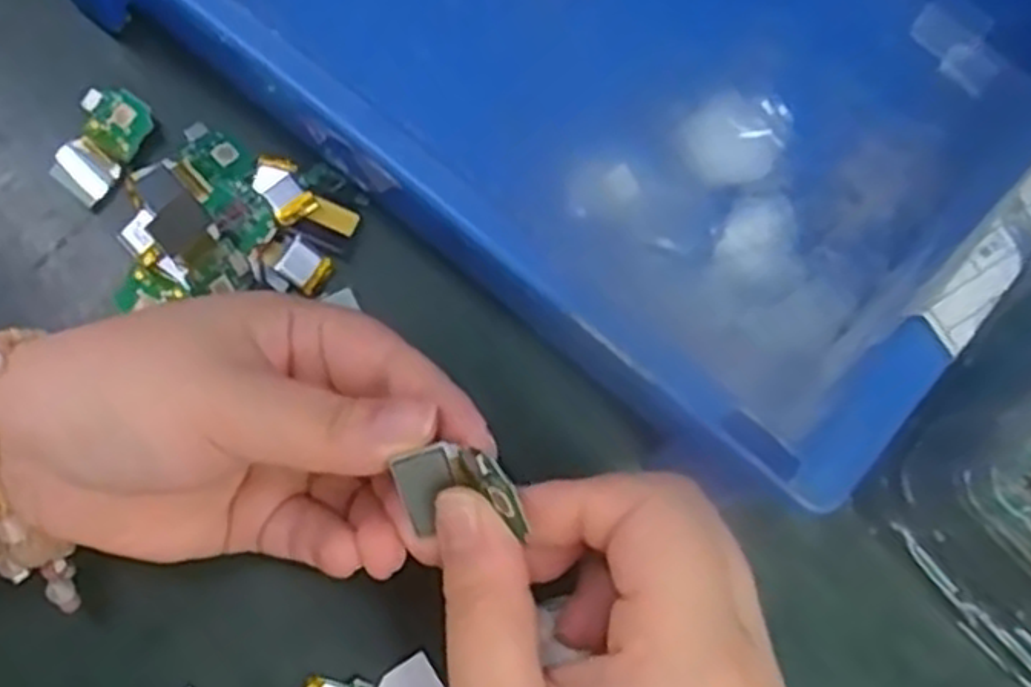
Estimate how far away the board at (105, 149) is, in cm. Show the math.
Edge pixels: (132, 93), (74, 195)
Real size ≈ 4.0 cm
Apparent size = √((132 − 74)² + (195 − 93)²) = 117 px
Focal length ≈ 980 px
Distance from the camera = focal length × real size / apparent size = 980 × 4.0 / 117 = 33.5 cm
